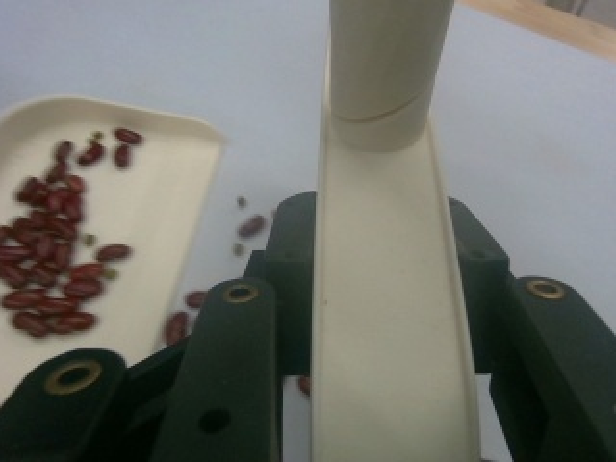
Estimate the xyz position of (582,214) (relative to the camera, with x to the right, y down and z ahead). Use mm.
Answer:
(151, -9, 218)

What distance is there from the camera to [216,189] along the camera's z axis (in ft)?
0.743

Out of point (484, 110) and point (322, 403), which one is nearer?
point (322, 403)

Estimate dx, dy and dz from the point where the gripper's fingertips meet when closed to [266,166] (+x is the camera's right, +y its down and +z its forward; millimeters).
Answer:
(-40, -42, 125)

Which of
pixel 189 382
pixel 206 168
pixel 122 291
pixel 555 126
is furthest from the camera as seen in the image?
pixel 555 126

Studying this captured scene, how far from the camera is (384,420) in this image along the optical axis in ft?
0.202

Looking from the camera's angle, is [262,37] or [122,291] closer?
[122,291]

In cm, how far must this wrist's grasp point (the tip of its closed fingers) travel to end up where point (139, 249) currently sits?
13.4

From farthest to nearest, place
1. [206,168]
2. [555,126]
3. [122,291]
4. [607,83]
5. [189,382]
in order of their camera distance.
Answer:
[607,83], [555,126], [206,168], [122,291], [189,382]

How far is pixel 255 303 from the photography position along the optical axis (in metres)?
0.073

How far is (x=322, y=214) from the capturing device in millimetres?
84

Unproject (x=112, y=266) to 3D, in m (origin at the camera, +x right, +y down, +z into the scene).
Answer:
(-0.089, 0.016, 0.199)

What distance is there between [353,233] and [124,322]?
139mm

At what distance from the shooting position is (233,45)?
0.305 meters

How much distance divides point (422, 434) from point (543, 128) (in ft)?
0.852

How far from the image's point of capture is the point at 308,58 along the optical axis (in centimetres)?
29.7

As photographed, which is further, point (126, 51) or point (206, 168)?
point (126, 51)

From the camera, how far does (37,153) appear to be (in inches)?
9.53

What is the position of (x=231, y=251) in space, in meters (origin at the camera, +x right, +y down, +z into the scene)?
(-0.036, 0.010, 0.204)

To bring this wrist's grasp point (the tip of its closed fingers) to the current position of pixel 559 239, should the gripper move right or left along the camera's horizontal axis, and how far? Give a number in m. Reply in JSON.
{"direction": "right", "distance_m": 0.114}

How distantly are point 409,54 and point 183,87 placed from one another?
23.1 centimetres

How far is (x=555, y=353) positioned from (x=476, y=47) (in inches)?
12.38

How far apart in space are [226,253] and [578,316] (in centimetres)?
16.2

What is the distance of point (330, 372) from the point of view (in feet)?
0.218

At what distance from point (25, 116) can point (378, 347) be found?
0.256 metres

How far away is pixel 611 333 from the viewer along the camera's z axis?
0.060m

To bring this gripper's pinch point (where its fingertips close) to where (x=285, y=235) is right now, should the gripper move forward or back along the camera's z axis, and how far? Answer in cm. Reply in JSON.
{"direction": "back", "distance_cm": 2.1}
